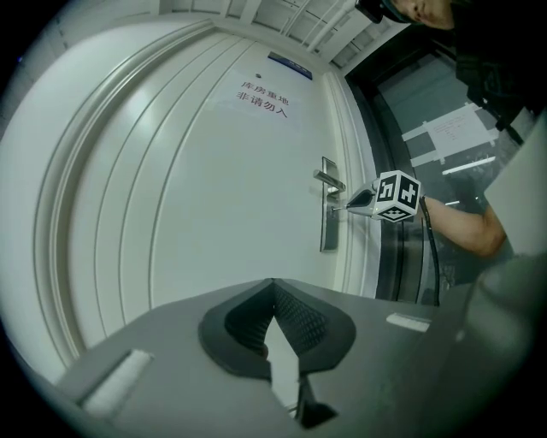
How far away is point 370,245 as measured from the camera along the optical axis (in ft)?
1.477

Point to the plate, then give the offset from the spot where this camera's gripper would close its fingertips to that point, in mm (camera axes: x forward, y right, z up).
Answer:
[329,230], offset (287, 172, 5)

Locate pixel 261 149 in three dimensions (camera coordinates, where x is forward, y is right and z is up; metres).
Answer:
(0.341, -0.034, 0.189)

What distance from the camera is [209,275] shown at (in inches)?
10.05

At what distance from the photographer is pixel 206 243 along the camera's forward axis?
0.261 m

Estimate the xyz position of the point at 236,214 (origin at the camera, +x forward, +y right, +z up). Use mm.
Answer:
(295, -89, 3)

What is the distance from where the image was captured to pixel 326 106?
1.717ft

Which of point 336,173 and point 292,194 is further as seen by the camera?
point 336,173

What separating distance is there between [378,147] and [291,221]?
71.4cm

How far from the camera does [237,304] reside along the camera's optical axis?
65 mm

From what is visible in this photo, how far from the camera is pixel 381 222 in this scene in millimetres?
522

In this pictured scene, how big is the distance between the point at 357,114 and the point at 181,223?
108.8cm

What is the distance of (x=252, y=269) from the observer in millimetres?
296

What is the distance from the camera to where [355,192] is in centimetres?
34.2

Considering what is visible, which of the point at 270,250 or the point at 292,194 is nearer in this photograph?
the point at 270,250

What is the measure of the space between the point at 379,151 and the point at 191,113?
0.876 m

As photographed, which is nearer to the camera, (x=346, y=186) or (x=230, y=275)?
(x=230, y=275)

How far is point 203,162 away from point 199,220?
137 mm
